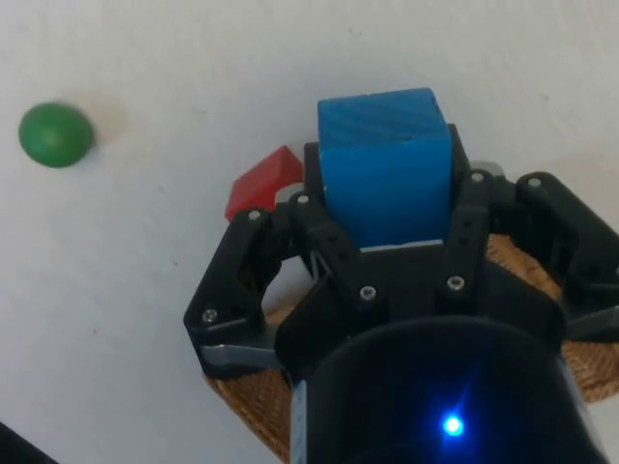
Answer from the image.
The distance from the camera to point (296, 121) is 15.9 in.
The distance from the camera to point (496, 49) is 14.6 in.
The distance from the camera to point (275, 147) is 16.4 in.
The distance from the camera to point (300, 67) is 15.1 in.
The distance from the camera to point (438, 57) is 14.8 in.
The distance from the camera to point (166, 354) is 21.2 in.
